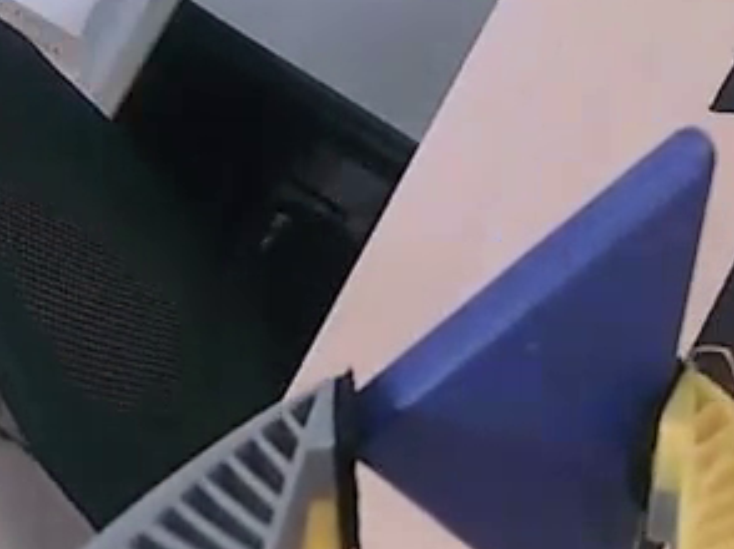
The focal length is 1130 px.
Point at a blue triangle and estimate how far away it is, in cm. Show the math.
Location: (515, 422)
Edges: (418, 343), (665, 396)
Size in the image = √((665 - 418)² + (396 - 343)²) = 253 px
Physical size ≈ 2.9 cm
Distance = focal length · physical size / size in the image = 1130 · 2.9 / 253 = 13.0 cm
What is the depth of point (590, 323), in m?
0.12
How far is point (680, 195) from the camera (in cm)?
11.3
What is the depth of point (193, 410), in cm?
53.2
